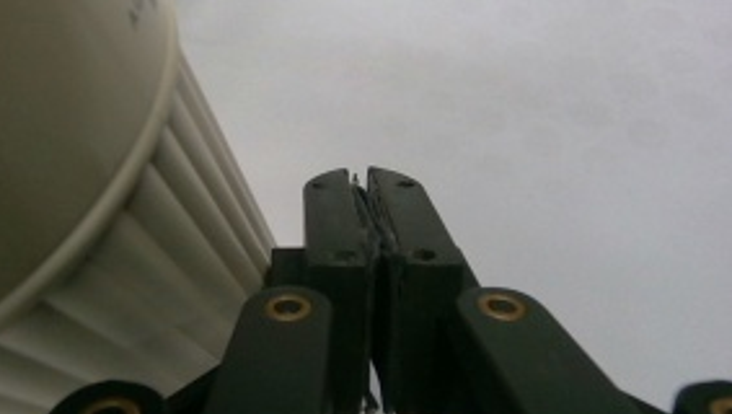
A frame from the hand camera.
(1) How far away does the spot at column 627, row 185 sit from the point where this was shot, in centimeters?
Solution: 16.8
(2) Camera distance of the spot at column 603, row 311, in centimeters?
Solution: 15.2
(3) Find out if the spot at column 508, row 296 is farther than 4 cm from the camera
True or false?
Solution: True
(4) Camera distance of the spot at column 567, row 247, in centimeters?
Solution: 16.1
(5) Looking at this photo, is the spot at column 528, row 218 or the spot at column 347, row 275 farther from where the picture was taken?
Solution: spot at column 528, row 218
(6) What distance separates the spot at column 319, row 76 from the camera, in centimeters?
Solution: 19.7
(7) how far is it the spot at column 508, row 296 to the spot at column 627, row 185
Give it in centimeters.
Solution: 10.9
